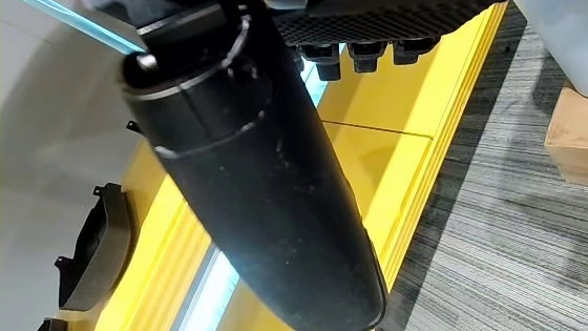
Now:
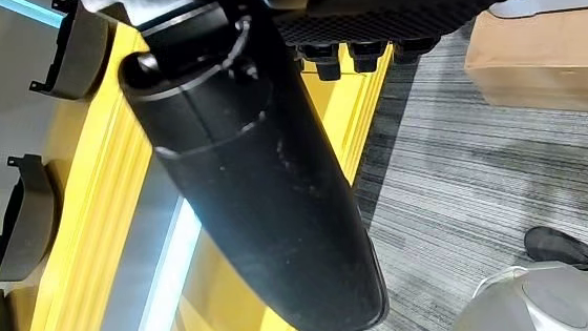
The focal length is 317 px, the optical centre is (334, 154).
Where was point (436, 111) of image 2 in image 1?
[502, 180]
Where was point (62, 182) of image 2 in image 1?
[139, 217]
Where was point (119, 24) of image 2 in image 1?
hidden
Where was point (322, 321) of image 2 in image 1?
on the gripper
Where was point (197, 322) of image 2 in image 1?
out of view
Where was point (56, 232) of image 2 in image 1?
[125, 269]
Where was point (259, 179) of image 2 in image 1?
on the gripper
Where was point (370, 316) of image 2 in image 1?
on the gripper
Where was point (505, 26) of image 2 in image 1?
out of view
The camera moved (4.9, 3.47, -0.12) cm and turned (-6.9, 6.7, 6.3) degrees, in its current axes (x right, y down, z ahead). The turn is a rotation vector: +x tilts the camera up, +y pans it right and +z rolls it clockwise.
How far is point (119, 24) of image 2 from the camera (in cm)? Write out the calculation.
Match in image 1: hidden, so can't triangulate
Depth by eye ≈ 43.3 cm
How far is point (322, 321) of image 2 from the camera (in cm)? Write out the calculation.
Match in image 1: it moves with the camera, so can't triangulate
Depth by eye ≈ 9.4 cm
